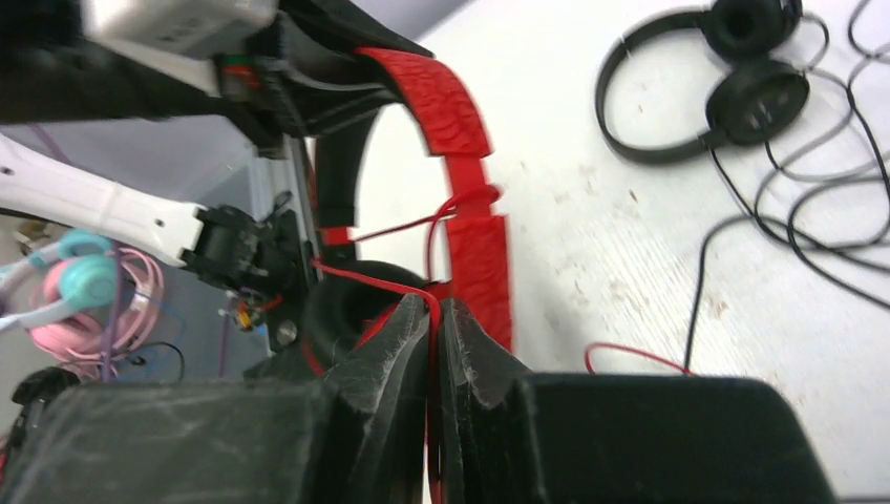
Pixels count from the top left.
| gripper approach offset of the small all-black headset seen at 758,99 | 0.237 metres |
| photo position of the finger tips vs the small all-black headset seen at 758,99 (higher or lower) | lower |
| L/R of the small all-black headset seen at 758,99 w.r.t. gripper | right |
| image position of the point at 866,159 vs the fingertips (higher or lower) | higher |
